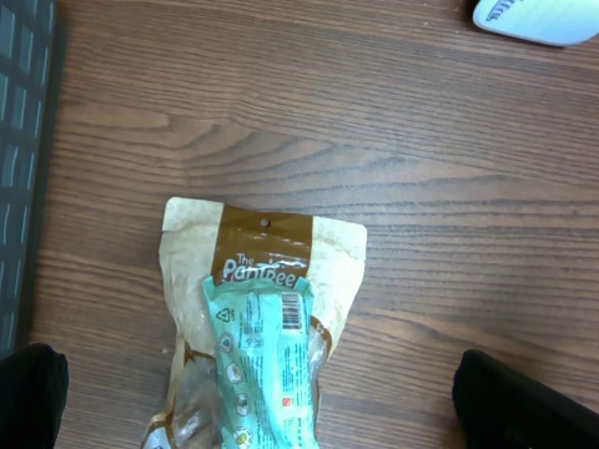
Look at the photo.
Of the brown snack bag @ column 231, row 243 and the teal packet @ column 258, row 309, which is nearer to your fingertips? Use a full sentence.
Given the brown snack bag @ column 231, row 243 and the teal packet @ column 258, row 309, the closer one to the gripper is the teal packet.
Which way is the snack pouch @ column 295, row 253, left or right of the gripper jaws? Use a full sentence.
To line up with the snack pouch @ column 295, row 253, the gripper must shift right.
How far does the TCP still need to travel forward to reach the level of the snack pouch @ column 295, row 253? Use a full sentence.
For the fingertips to be even with the snack pouch @ column 295, row 253, the arm must advance 18.4 cm.
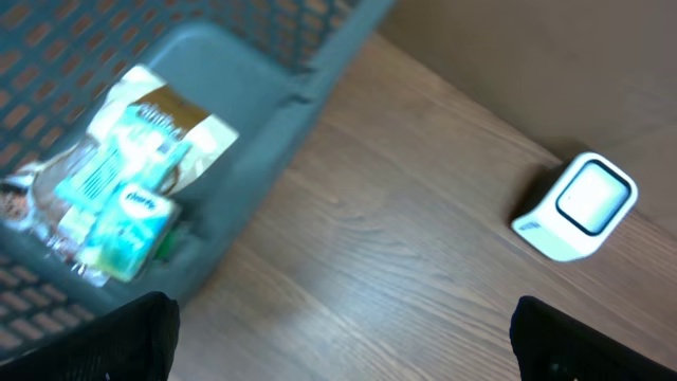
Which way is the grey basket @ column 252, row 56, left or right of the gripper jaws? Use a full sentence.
To line up with the grey basket @ column 252, row 56, the gripper must shift left.
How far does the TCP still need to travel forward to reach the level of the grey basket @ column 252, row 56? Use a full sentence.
For the fingertips to be even with the grey basket @ column 252, row 56, the arm must advance 42.1 cm.
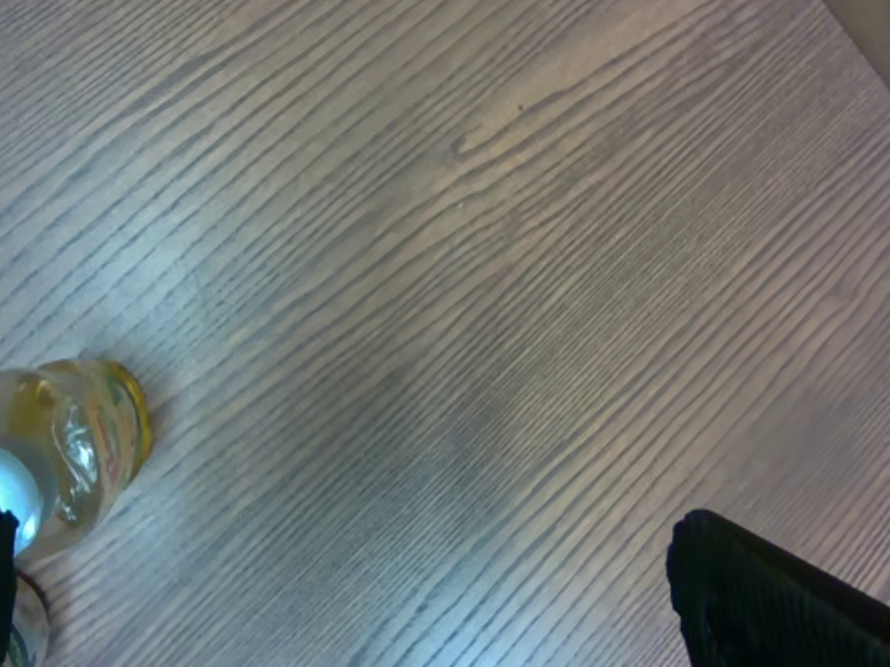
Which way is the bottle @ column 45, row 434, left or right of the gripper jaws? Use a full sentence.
To line up with the bottle @ column 45, row 434, the gripper must shift left.
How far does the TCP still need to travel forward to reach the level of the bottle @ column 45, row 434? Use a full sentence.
For the fingertips to be even with the bottle @ column 45, row 434, the arm must advance 8.3 cm.
